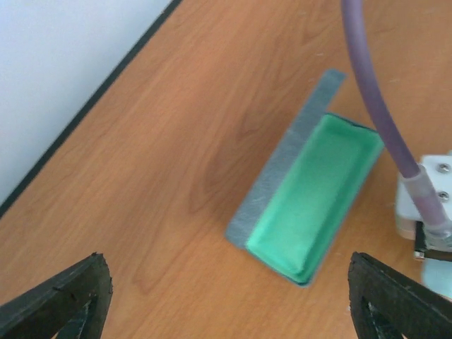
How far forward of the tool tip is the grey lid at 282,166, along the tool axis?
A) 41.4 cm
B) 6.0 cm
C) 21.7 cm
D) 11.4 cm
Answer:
D
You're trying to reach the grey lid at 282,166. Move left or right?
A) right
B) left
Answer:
A
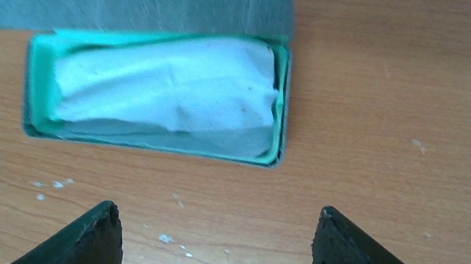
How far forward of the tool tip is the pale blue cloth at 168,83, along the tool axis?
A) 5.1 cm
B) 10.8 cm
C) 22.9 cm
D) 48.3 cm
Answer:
B
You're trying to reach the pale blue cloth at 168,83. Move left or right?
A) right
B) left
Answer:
B
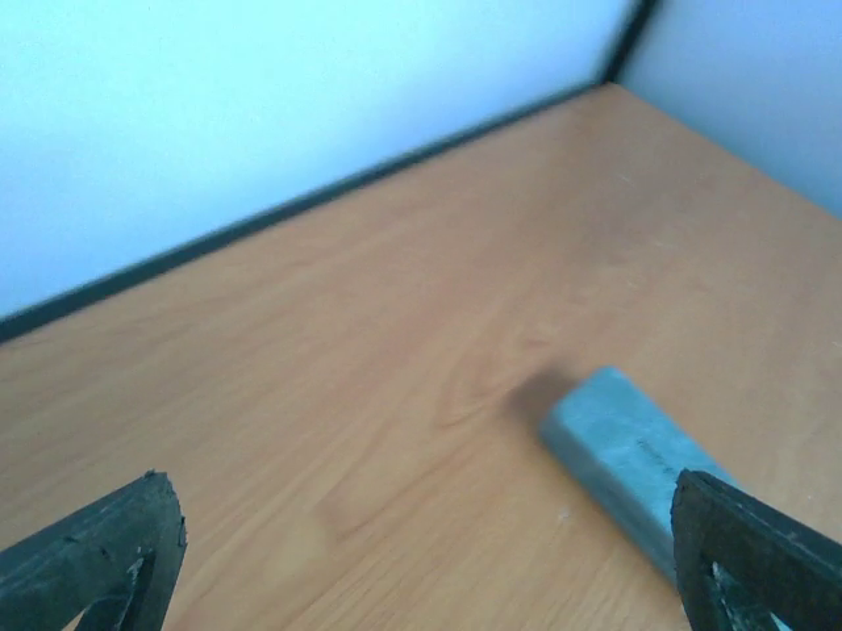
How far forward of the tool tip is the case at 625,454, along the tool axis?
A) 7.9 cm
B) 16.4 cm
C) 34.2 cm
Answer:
B
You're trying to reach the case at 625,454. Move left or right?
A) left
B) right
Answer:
B
